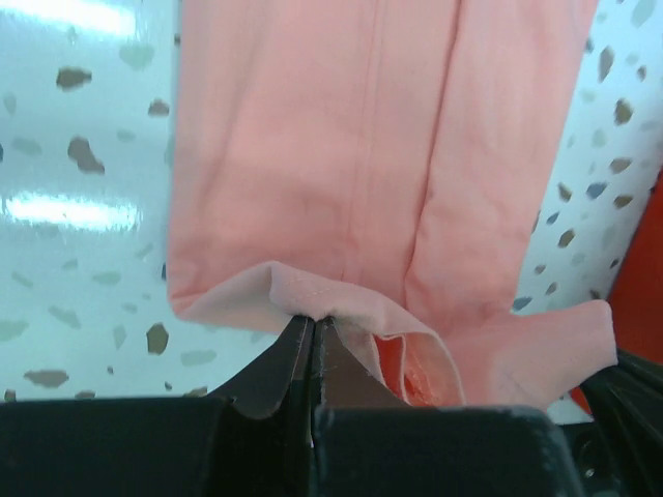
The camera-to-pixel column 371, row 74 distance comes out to 0.227 meters.
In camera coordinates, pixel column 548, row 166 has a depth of 0.284 meters.
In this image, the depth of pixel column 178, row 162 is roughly 0.212 meters.
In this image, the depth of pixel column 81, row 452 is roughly 0.031 meters.
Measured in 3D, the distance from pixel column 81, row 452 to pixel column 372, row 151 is 0.228 meters.
